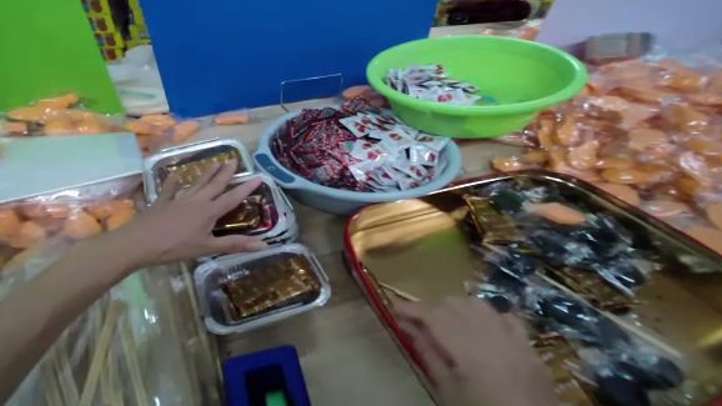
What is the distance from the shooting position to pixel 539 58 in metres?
0.594

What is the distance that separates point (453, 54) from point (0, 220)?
0.747 meters

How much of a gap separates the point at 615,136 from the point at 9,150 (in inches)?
37.24

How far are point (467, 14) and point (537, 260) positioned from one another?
69.73 inches

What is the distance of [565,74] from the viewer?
0.588m

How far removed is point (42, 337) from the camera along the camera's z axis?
262 mm

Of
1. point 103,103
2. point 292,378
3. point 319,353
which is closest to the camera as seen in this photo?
point 292,378

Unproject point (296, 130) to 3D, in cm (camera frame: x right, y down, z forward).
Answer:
(-10.0, -14.9, 58.8)

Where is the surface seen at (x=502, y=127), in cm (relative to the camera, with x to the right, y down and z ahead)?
(20.4, -15.0, 59.1)

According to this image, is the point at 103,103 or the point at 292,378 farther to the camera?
the point at 103,103

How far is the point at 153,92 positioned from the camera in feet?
2.256

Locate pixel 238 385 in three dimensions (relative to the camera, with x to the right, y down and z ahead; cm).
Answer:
(-9.6, 17.8, 33.6)

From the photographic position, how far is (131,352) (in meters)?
0.353

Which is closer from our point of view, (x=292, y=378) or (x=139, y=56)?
(x=292, y=378)

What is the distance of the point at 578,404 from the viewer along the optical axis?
41.2 cm

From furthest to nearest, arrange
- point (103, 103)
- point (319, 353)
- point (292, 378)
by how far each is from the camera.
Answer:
1. point (103, 103)
2. point (319, 353)
3. point (292, 378)

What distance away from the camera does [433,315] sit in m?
0.303

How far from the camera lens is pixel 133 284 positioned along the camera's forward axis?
0.400 m

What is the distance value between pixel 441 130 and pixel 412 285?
0.283m

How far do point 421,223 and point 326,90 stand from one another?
461mm

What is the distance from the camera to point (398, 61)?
64.0 centimetres

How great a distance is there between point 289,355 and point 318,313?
96 millimetres

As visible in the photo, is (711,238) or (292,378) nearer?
(292,378)
